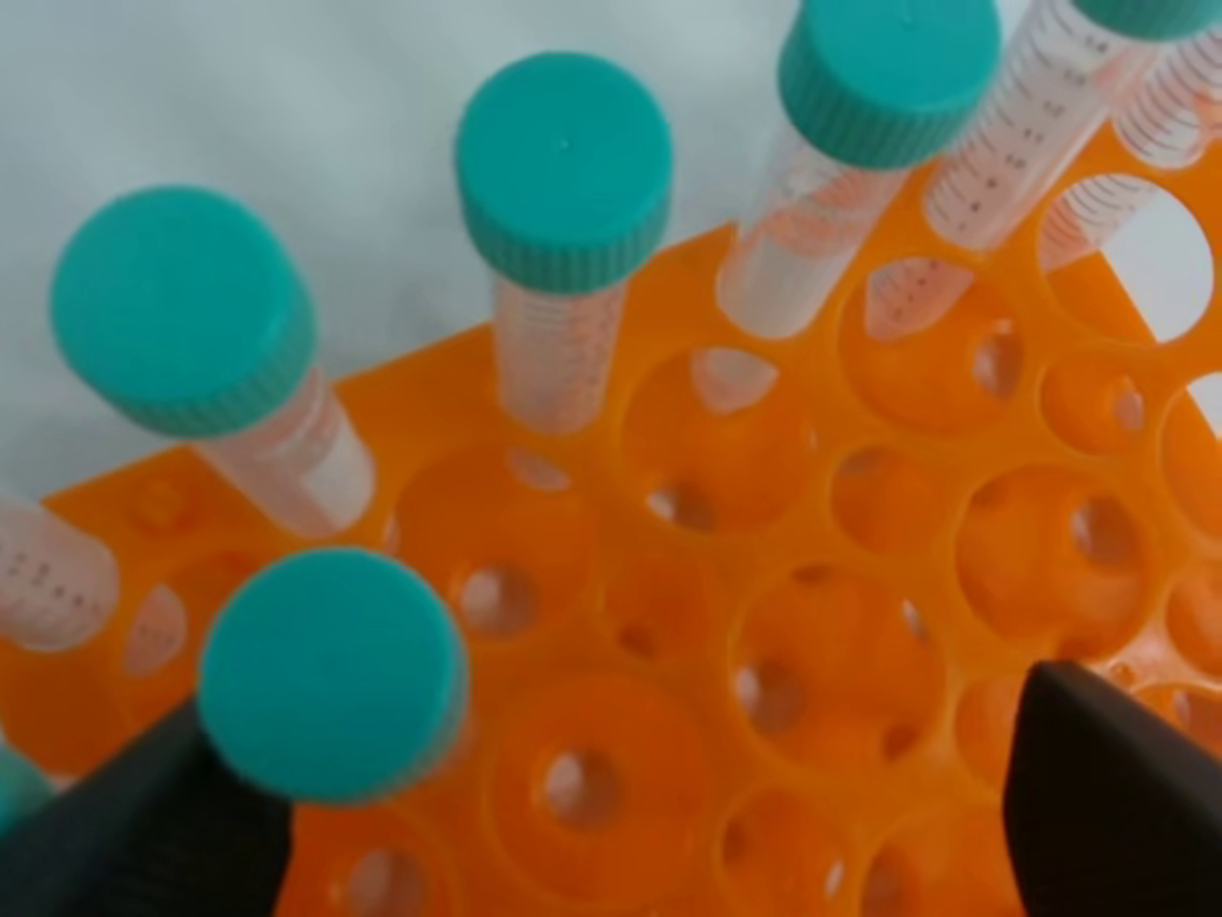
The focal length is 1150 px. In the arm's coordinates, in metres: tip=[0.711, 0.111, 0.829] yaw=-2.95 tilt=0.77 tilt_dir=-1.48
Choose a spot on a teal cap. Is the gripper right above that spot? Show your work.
Teal cap: pixel (562, 148)
Going straight down, the gripper lands at: (602, 802)
Offset right in the picture ≈ -0.012 m
Offset up in the picture ≈ 0.040 m
Picture right, in the arm's axes = (cos(yaw), sin(yaw)) = (cos(-2.95), sin(-2.95)) = (-0.982, -0.190)
Picture up, in the arm's axes = (-sin(yaw), cos(yaw)) = (0.190, -0.982)
Move = offset right · picture right + offset up · picture up = -0.012 · (-0.982, -0.190) + 0.040 · (0.190, -0.982) = (0.019, -0.037) m
New position = tip + move = (0.711, 0.111) + (0.019, -0.037) = (0.730, 0.074) m
Distance to move = √(0.019² + (-0.037)²) = 0.042 m
Lined up (within 0.02 m)? 0.042 ≥ 0.02, so no
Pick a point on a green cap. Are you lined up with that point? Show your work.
Green cap: pixel (884, 77)
Going straight down, the gripper lands at: (602, 802)
Offset right in the picture ≈ 0.017 m
Offset up in the picture ≈ 0.053 m
Picture right, in the arm's axes = (cos(yaw), sin(yaw)) = (cos(-2.95), sin(-2.95)) = (-0.982, -0.190)
Picture up, in the arm's axes = (-sin(yaw), cos(yaw)) = (0.190, -0.982)
Move = offset right · picture right + offset up · picture up = 0.017 · (-0.982, -0.190) + 0.053 · (0.190, -0.982) = (-0.007, -0.055) m
New position = tip + move = (0.711, 0.111) + (-0.007, -0.055) = (0.704, 0.056) m
Distance to move = √((-0.007)² + (-0.055)²) = 0.055 m
Lined up (within 0.02 m)? 0.055 ≥ 0.02, so no
